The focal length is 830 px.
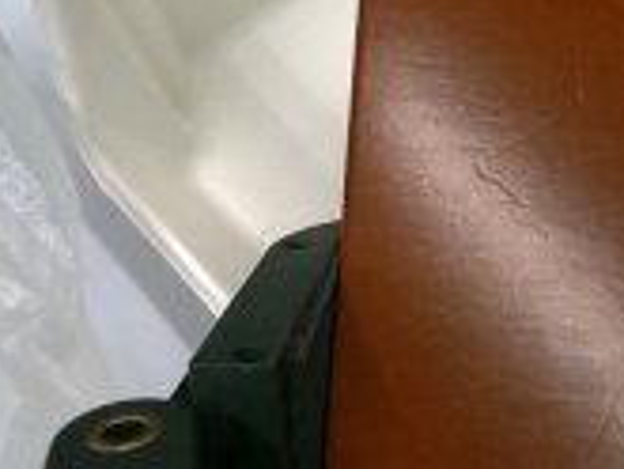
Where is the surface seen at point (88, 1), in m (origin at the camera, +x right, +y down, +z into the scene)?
(-0.050, -0.054, 0.207)

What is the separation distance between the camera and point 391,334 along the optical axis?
0.085 metres

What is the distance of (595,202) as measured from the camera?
8.7cm

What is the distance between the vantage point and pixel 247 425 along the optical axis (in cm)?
7.3

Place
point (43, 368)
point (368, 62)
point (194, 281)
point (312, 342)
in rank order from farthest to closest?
point (43, 368)
point (194, 281)
point (368, 62)
point (312, 342)

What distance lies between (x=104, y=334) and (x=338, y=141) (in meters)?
0.084

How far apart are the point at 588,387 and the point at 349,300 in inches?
1.03

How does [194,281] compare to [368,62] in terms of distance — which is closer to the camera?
[368,62]

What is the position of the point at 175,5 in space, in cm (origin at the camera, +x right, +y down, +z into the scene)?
(-3.8, -6.6, 25.4)

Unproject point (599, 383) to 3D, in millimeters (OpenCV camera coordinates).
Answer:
(29, 15, 79)

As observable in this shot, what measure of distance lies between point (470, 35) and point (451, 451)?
51 millimetres

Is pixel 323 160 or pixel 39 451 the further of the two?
pixel 323 160

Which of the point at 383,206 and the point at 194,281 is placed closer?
the point at 383,206

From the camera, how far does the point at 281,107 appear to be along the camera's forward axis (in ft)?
0.850

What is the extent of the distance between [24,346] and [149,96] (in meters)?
0.074

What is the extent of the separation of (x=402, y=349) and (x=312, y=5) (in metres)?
0.212

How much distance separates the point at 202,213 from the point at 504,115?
156 mm

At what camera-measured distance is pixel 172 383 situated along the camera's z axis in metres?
0.221

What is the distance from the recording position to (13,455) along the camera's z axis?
0.220 meters

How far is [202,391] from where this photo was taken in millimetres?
74

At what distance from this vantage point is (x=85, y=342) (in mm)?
232

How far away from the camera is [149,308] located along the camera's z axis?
0.764ft

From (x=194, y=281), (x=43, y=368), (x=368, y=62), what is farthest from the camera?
(x=43, y=368)
